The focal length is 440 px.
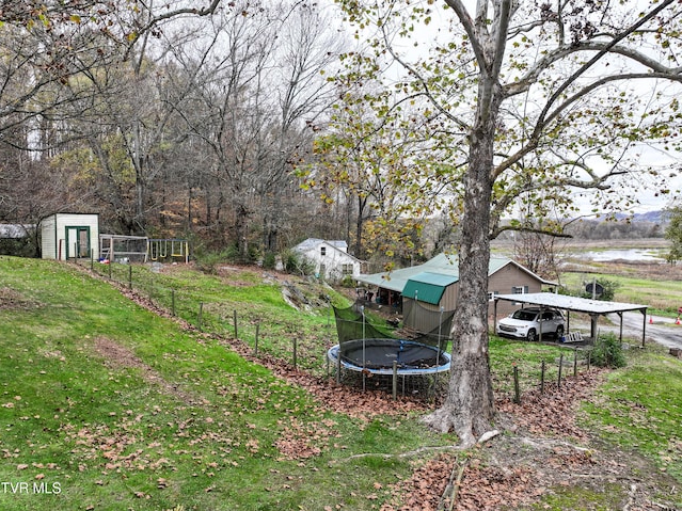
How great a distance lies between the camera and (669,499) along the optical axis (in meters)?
6.76

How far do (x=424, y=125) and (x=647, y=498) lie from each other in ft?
27.0

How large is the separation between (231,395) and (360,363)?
3.37 meters

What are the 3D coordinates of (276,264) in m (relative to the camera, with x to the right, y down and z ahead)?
(-5.00, 0.66, 34.56)

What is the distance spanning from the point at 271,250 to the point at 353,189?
27.4 metres

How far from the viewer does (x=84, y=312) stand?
13.8 metres

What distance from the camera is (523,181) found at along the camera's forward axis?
11.3 metres

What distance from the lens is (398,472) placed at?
7.34 meters

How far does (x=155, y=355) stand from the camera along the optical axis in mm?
11667

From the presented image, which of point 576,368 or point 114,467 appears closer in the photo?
point 114,467

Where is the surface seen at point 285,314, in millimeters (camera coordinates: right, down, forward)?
(-2609, 2758, 20810)

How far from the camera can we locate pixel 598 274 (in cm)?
5772

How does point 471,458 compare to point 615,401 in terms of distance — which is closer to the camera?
point 471,458

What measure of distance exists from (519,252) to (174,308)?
30726mm

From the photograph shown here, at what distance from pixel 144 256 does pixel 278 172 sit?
1242cm

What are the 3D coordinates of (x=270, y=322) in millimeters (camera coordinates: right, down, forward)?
(-2891, 2759, 18169)

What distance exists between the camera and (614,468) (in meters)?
7.75

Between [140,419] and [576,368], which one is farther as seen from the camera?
[576,368]

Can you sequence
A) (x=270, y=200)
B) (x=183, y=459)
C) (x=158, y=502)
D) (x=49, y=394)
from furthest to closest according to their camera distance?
(x=270, y=200)
(x=49, y=394)
(x=183, y=459)
(x=158, y=502)

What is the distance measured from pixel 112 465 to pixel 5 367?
14.0ft

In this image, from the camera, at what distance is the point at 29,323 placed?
1152 centimetres

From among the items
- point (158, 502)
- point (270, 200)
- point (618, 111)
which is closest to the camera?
point (158, 502)

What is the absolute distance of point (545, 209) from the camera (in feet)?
38.0
